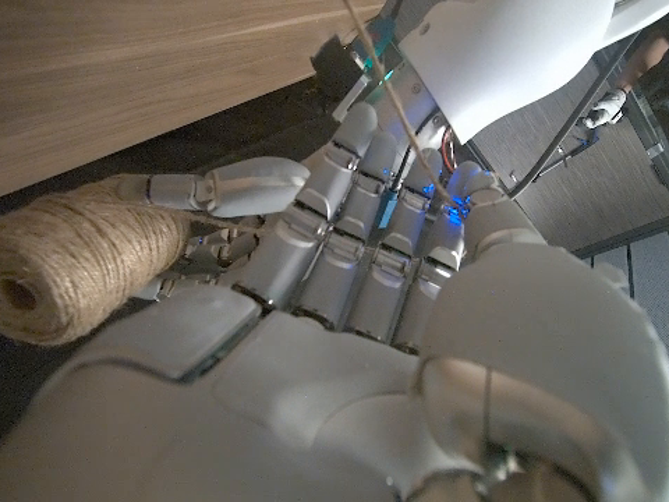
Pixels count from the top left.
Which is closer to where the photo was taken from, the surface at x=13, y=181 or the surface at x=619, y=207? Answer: Should be the surface at x=13, y=181.
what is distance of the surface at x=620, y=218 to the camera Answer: It's 167.1 cm away.
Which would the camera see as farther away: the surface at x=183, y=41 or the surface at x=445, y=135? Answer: Probably the surface at x=183, y=41.
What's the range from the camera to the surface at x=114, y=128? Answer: I'd estimate 48.5 cm.
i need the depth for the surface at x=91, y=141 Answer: Maybe 47.4 cm.
